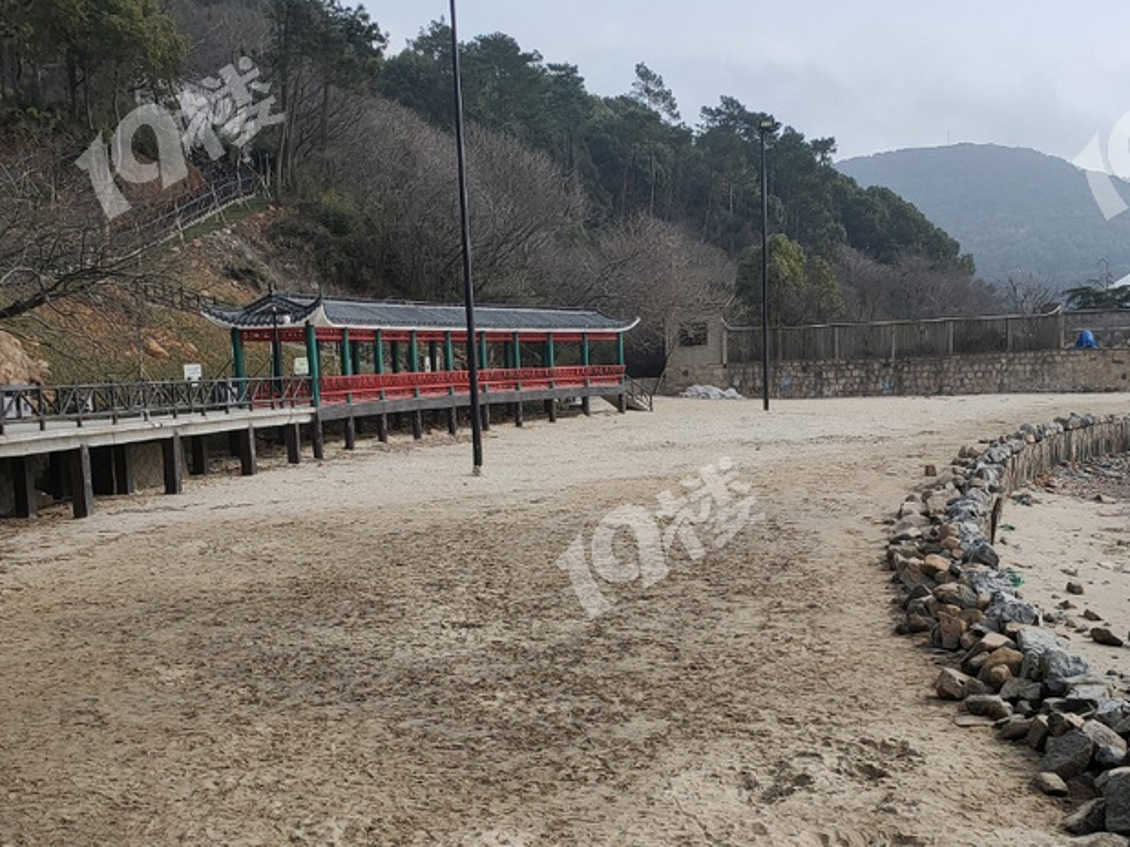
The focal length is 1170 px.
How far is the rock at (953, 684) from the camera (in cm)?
678.5
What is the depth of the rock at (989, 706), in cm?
644.5
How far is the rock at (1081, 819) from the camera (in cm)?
491.8
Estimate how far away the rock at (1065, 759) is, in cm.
548.8
